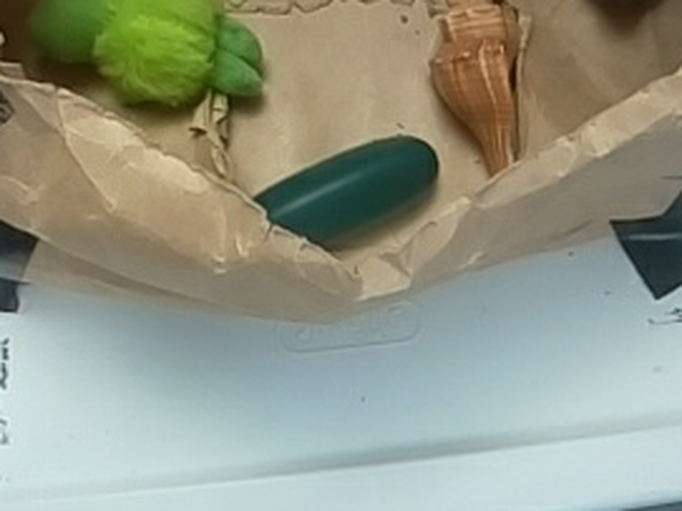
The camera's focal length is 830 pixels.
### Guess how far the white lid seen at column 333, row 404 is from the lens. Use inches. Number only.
11.2

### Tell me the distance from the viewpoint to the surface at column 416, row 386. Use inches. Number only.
11.3

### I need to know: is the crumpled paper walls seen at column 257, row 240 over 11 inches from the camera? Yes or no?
no

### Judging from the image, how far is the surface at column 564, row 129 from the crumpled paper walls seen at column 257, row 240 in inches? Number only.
6.3

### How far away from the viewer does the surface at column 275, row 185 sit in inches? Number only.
11.3

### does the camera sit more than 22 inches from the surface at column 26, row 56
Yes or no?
no

